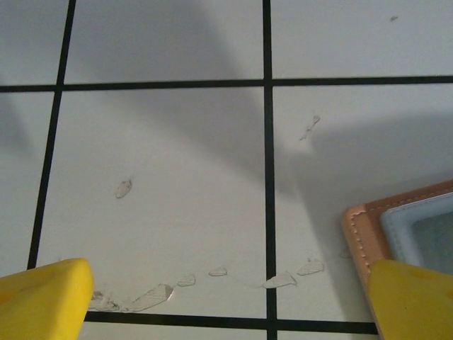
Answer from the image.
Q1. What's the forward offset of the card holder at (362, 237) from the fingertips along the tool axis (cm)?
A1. 1.7 cm.

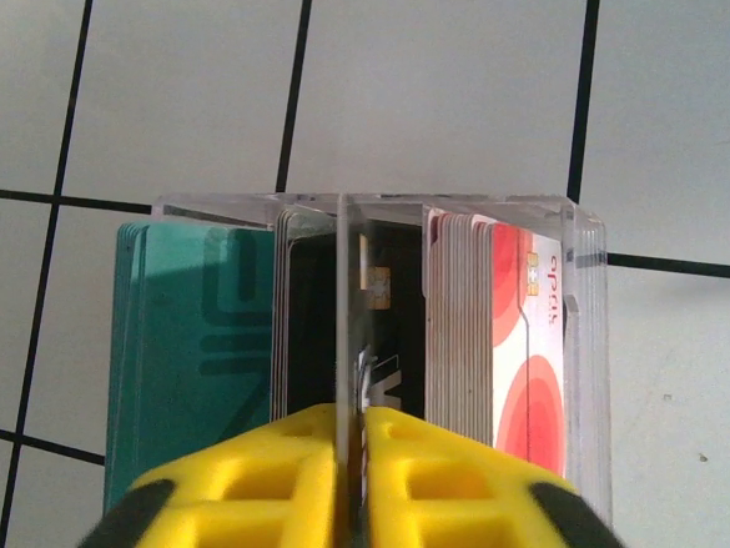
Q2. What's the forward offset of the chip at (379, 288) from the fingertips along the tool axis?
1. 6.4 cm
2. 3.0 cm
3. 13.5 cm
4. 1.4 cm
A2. 2. 3.0 cm

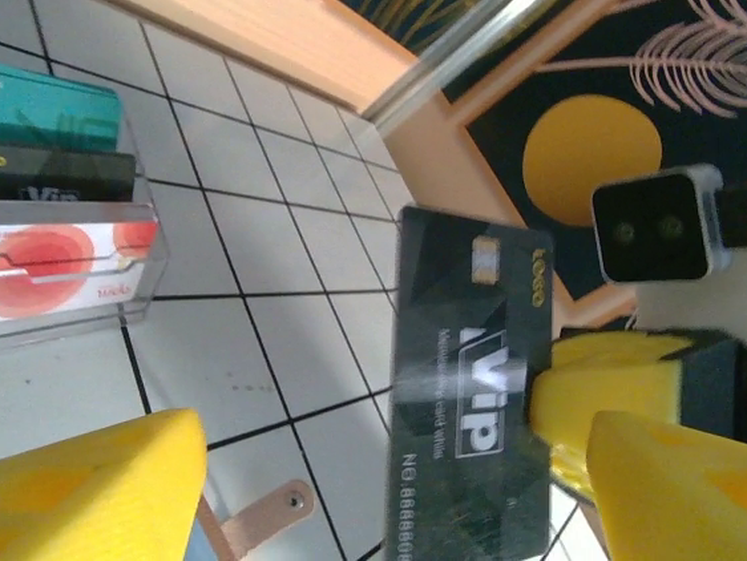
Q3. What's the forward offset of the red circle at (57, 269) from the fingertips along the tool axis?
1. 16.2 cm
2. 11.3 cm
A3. 1. 16.2 cm

